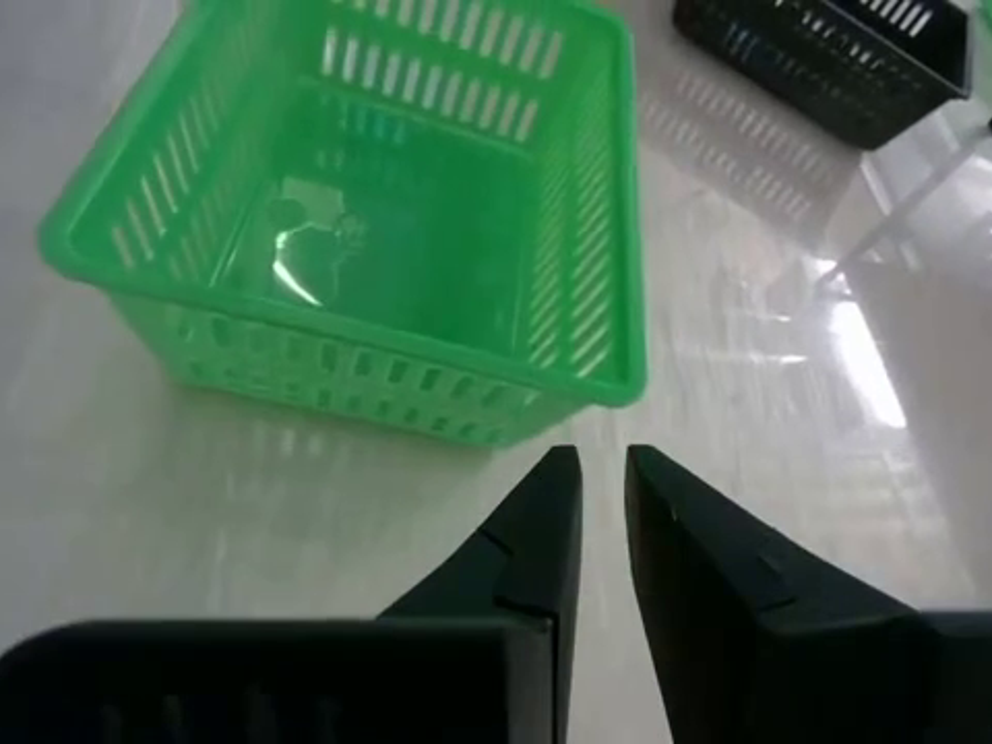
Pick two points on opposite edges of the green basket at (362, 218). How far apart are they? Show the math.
True size ≈ 12.3 cm
Edge pixels: (42, 222), (637, 222)
Size in pixels = 637 - 42 = 595 px
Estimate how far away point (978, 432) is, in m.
0.274
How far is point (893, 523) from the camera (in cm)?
23.2
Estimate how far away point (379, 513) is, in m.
0.172
